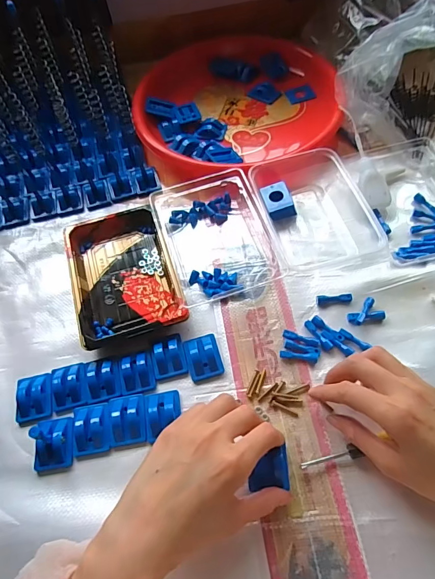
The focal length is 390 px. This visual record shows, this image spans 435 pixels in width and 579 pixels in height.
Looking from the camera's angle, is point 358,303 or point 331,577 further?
point 358,303

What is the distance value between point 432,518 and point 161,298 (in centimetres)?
31.8

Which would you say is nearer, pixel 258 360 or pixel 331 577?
pixel 331 577

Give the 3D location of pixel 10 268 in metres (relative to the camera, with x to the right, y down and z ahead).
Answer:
(-0.255, -0.025, 0.478)

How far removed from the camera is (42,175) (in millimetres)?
539

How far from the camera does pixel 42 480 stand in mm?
352

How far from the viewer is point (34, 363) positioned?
0.411m

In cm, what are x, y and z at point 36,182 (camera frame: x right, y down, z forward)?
(-24.9, -14.8, 53.3)

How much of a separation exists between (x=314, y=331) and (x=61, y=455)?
0.270 m

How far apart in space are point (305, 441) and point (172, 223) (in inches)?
11.65

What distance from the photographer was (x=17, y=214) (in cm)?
51.4

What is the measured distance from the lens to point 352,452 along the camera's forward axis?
33.6cm

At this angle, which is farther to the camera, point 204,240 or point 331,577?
point 204,240

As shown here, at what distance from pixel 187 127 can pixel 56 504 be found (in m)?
0.505

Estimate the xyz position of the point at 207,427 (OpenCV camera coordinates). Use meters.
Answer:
(-0.007, 0.103, 0.288)

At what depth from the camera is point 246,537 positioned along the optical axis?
31.6cm

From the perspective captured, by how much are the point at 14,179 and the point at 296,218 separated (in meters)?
0.385

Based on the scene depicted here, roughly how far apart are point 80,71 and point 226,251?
30.0 cm

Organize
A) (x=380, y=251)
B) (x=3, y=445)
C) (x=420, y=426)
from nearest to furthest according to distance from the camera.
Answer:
(x=420, y=426), (x=3, y=445), (x=380, y=251)

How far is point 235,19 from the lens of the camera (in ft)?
2.184

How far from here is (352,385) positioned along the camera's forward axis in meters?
0.319

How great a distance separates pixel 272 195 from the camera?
1.576 ft

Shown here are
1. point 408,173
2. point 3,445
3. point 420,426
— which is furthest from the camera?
point 408,173
